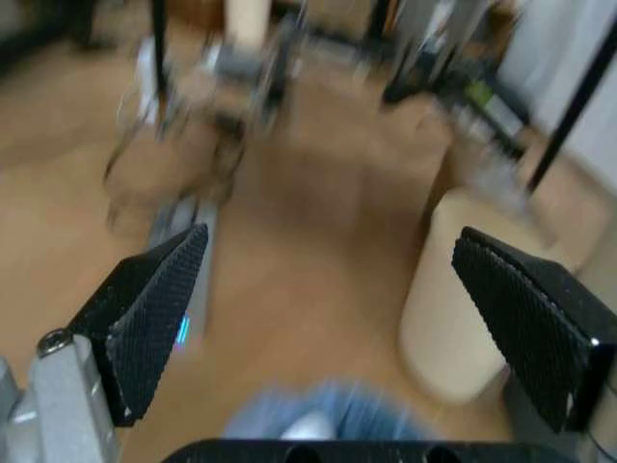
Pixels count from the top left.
Looking through the camera, the point at (371, 326) is about 71cm away.
The camera sees the point at (396, 126) at a depth of 150cm.
From the viewpoint of this photo, the point at (343, 198) is 101cm away.
The straight-line distance between the point at (371, 326) and the point at (131, 146) is 79cm.
